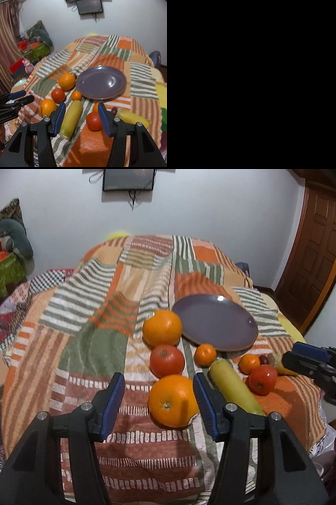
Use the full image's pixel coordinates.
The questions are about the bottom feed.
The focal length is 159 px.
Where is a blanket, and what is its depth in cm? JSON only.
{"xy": [97, 344], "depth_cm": 24.7}
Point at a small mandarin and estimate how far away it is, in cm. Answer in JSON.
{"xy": [205, 354], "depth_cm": 23.8}
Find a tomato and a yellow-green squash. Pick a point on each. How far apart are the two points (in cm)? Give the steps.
Tomato: pixel (167, 361), depth ≈ 20.8 cm
Yellow-green squash: pixel (233, 387), depth ≈ 18.5 cm
Difference across the image ≈ 9.5 cm
Depth difference = 20.8 - 18.5 = 2.3 cm
Straight-line distance = √(difference across the image² + depth difference²) = √(9.5² + 2.3²) = 9.8 cm
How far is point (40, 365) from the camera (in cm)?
21.4
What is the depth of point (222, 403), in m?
0.078
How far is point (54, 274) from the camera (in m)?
0.679
